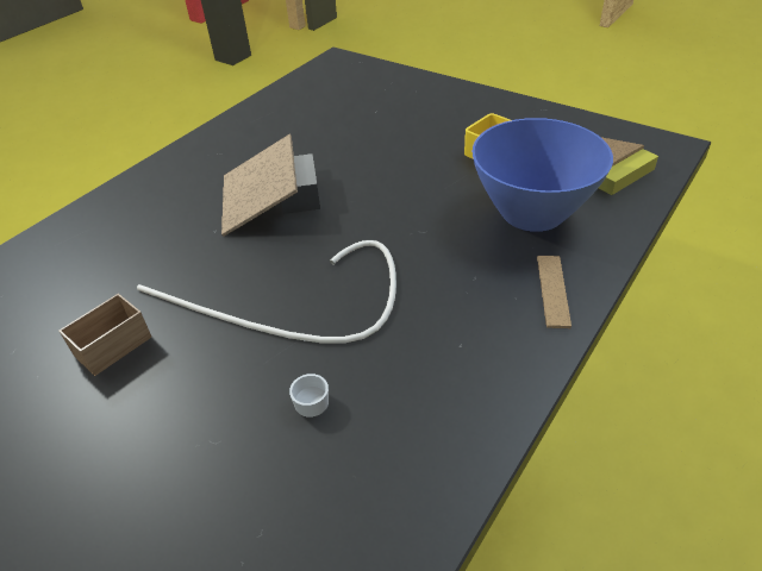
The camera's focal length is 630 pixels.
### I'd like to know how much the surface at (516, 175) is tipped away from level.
60 degrees

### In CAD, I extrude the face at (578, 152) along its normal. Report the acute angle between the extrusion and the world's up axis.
67 degrees

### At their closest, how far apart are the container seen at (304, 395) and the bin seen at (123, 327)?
18.4 cm

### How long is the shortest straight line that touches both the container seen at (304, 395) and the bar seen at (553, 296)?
23.8 cm

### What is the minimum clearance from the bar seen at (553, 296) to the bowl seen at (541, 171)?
4.1 cm

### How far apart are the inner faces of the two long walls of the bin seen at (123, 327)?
4.0 cm

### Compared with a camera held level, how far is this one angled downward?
44 degrees

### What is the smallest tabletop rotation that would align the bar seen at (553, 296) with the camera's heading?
8 degrees

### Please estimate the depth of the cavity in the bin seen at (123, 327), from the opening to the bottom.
3.8 cm

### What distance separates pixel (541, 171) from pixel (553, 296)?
21.0 cm

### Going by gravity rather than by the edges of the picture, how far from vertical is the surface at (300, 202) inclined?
0 degrees

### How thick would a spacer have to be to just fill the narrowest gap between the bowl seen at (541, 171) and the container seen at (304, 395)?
29.6 cm

